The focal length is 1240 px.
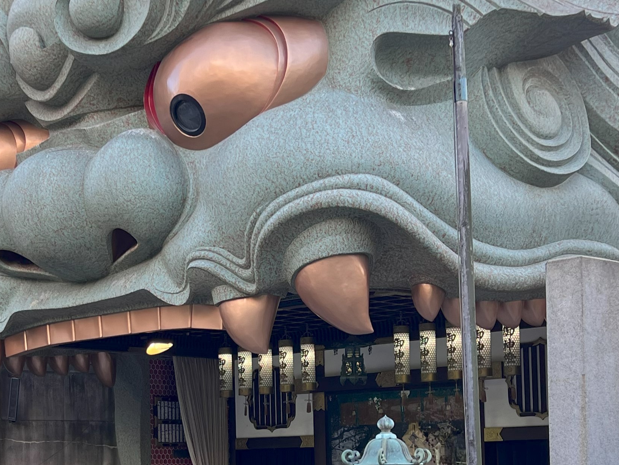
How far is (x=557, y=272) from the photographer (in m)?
10.8

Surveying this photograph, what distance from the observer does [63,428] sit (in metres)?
19.1

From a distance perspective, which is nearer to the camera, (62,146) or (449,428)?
(62,146)

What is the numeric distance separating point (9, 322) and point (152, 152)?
11.0 ft

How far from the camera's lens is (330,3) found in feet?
43.4

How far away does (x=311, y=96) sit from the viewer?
12936mm

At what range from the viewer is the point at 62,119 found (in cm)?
1483

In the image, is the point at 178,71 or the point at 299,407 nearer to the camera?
the point at 178,71

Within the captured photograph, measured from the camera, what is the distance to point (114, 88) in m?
14.4

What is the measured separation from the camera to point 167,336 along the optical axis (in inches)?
754

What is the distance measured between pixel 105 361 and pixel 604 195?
7831 millimetres

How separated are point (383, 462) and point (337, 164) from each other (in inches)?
117

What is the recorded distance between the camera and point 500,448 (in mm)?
18268

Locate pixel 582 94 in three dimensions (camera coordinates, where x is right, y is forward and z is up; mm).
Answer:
(3165, 14641, 1597)

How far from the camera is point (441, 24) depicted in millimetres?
13013

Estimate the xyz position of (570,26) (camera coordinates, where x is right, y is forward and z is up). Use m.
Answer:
(2.81, 13.59, 2.21)

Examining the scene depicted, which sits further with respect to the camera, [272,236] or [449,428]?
[449,428]

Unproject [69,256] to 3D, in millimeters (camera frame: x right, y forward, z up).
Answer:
(-2734, 13965, -273)

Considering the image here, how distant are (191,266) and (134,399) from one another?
7.07 m

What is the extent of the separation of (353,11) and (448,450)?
8018 millimetres

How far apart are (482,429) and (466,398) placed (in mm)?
9802
